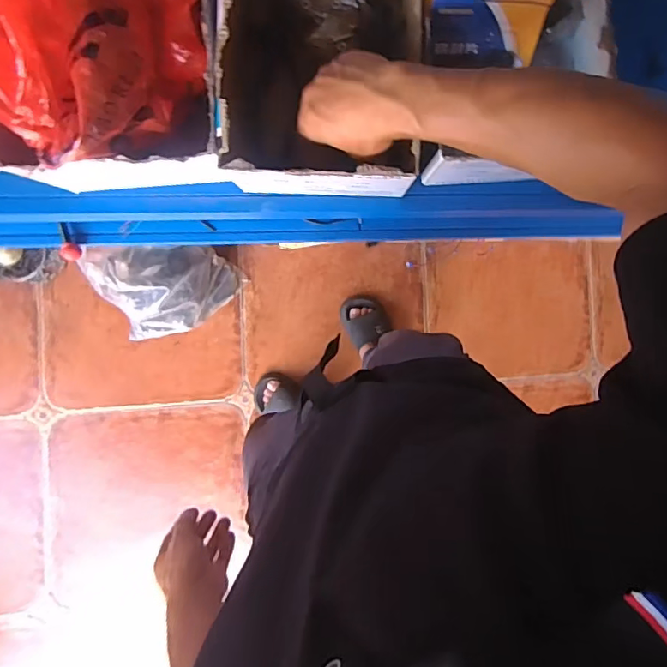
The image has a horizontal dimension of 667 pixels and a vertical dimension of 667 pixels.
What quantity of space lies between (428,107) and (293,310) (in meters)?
1.06

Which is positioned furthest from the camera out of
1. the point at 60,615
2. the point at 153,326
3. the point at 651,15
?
the point at 60,615

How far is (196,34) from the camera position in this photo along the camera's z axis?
398mm

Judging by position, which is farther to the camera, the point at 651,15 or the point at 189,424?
the point at 189,424

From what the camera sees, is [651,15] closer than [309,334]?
Yes

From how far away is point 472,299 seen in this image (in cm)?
134.7

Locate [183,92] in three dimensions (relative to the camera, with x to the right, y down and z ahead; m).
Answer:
(-0.126, -0.210, 0.429)

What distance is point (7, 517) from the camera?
1.43 metres

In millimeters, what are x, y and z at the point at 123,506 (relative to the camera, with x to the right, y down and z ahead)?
(-507, 417, 1442)

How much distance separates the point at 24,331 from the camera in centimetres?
138.4

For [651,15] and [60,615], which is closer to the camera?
[651,15]

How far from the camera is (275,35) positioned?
0.48 m

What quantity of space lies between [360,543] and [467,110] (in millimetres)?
267

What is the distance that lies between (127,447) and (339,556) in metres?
1.28

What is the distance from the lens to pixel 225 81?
39.9 centimetres

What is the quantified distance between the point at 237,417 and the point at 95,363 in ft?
1.24

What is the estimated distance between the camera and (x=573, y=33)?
1.429 feet

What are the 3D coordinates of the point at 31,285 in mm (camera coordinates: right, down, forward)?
(-727, -136, 1366)

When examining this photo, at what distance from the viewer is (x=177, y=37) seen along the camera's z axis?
401mm

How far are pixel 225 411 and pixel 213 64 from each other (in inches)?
43.36

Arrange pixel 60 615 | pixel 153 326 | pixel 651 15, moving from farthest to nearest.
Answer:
pixel 60 615, pixel 153 326, pixel 651 15

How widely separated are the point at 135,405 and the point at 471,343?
890 millimetres

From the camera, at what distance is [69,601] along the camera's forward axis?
145.2cm
